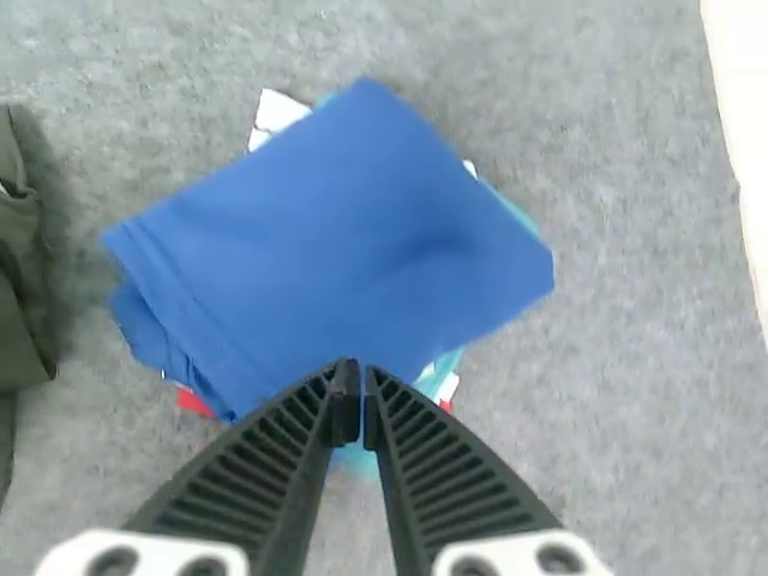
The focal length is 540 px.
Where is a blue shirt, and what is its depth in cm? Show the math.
Position in the image: (337, 252)
Opposite edges: (156, 368), (473, 177)
Size in pixels = √((473 − 156)² + (368 − 177)²) = 370 px
True size ≈ 17.0 cm
Depth = focal length × true size / size in pixels = 540 × 17.0 / 370 = 24.8 cm
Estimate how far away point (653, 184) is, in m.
0.393
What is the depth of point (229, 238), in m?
0.245
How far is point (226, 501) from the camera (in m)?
0.086
